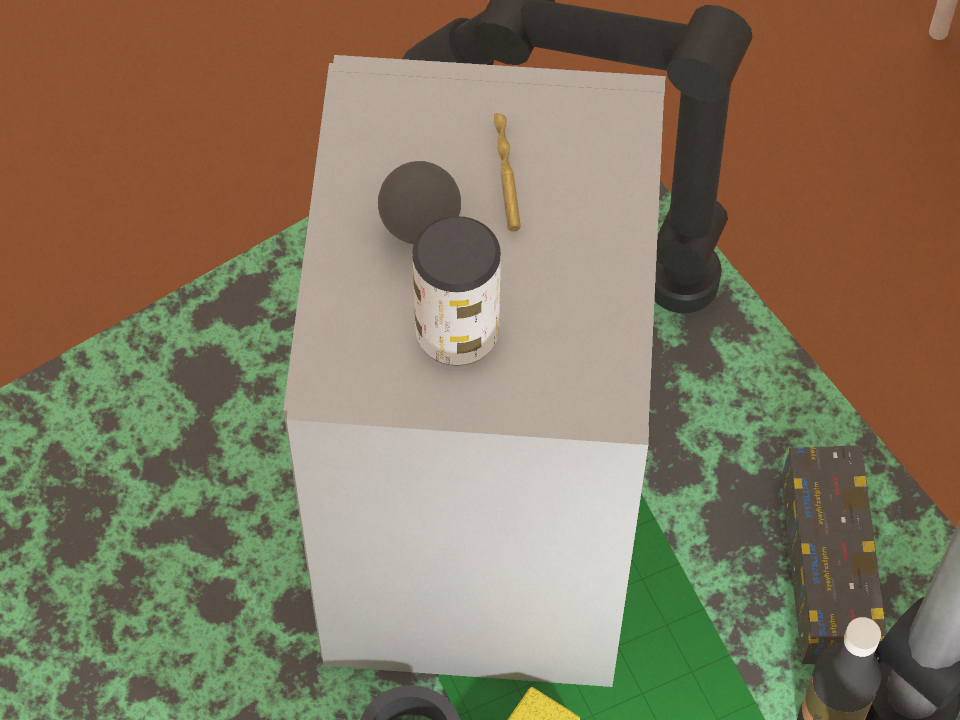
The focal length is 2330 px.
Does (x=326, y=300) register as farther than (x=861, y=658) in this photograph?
No

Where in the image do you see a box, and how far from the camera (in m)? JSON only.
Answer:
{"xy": [830, 545], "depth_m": 2.244}

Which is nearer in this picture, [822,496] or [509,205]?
[509,205]

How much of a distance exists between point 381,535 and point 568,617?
0.22 m

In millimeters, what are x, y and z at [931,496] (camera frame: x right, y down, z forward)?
(599, 181, 3086)

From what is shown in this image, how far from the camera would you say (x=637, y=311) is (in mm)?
1849

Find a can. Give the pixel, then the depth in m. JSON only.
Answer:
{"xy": [456, 290], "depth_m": 1.720}

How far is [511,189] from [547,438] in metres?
0.22

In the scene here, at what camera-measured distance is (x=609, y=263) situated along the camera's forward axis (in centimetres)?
187.0

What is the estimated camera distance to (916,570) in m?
2.31

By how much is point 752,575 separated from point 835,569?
0.337 ft

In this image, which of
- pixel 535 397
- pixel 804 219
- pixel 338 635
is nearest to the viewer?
pixel 535 397

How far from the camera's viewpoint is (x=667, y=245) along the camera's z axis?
7.723 ft

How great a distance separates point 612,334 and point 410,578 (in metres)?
0.34

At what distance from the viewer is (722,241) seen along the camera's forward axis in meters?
3.28

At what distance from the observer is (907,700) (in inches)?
85.28

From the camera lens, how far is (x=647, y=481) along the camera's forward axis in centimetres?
235.5

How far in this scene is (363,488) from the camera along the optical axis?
1.90 metres

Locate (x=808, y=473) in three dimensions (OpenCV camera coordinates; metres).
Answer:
(0.322, 0.111, 2.281)
